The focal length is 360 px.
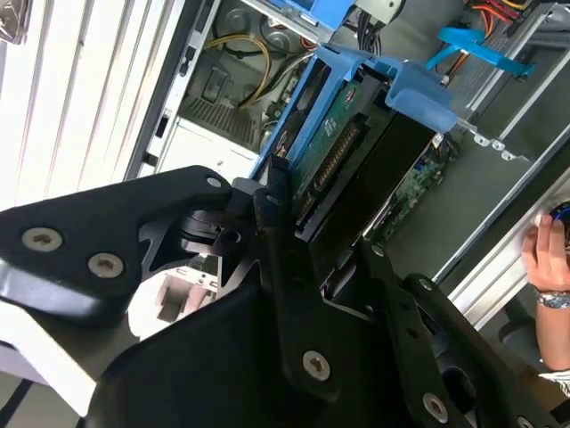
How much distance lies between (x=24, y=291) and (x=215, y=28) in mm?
412

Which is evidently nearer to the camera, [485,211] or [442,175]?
[485,211]

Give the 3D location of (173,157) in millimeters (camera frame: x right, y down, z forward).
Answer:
(-100, -50, 321)

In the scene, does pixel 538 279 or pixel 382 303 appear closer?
pixel 382 303

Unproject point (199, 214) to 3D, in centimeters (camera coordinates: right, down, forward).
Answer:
(-2.5, 0.1, 10.6)

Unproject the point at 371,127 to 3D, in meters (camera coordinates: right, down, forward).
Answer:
(0.028, -0.027, 0.110)

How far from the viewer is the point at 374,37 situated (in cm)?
35.2

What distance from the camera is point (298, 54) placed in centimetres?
40.9

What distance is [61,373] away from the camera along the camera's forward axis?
0.201ft

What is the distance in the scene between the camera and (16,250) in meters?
0.062

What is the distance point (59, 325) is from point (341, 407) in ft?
0.175

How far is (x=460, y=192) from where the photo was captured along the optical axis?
43.2 centimetres

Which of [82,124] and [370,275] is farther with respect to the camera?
[82,124]

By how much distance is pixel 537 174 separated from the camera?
1.082 feet

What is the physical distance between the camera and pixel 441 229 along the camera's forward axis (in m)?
0.431

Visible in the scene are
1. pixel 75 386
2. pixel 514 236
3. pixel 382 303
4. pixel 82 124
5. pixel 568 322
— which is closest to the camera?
pixel 75 386

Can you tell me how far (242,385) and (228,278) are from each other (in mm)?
49

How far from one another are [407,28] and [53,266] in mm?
467

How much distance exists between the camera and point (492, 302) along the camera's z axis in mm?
641

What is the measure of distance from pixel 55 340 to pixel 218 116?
0.326m

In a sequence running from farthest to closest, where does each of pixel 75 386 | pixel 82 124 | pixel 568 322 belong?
1. pixel 568 322
2. pixel 82 124
3. pixel 75 386

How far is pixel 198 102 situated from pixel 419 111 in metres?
0.308

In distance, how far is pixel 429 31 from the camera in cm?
42.3
